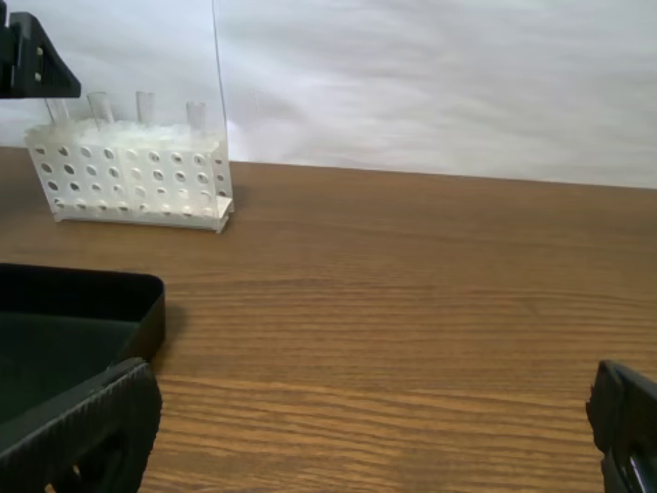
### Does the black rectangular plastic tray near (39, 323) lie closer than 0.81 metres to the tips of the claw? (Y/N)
Y

